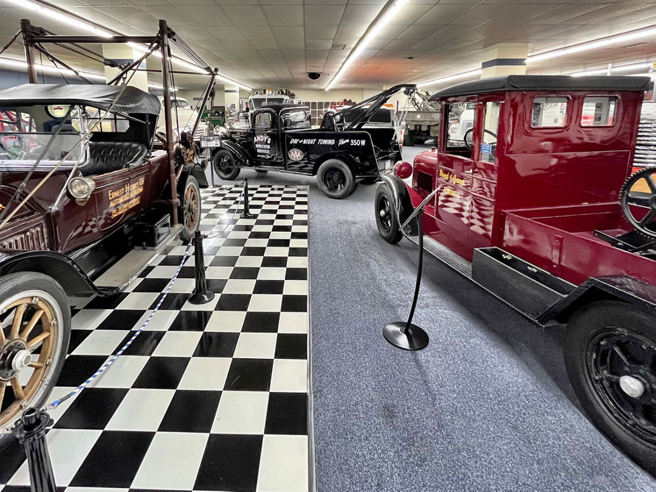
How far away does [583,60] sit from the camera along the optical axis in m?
15.2

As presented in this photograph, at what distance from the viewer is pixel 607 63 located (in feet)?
53.7

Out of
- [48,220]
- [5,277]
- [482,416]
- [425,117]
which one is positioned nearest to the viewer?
[5,277]

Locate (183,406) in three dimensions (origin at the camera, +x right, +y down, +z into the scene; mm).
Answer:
(-822, 914, 2263)

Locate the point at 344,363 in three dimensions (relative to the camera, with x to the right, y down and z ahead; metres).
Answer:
(0.10, 0.78, 2.73)

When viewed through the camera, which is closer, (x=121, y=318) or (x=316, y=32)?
(x=121, y=318)

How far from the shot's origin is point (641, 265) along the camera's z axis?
7.02ft

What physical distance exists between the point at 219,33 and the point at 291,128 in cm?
302

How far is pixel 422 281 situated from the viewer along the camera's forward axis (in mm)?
4068

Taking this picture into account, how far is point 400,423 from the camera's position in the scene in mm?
2212

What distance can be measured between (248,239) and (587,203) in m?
3.63

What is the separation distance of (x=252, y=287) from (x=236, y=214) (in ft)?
9.46

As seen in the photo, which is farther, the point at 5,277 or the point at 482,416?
the point at 482,416

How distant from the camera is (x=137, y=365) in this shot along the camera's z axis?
2.62 meters

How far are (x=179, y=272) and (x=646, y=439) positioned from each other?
12.4 feet

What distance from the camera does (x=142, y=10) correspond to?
7.09m

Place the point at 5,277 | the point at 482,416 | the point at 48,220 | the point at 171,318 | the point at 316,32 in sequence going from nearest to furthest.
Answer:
the point at 5,277
the point at 482,416
the point at 48,220
the point at 171,318
the point at 316,32

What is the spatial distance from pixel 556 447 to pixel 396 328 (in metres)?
1.25

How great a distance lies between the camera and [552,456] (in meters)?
2.03

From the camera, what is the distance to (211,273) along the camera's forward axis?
415 centimetres

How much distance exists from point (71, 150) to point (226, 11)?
6.11 meters

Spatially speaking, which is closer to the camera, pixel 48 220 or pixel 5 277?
pixel 5 277

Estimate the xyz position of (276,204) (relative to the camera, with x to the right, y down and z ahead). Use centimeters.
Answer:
(-93, -73, 720)
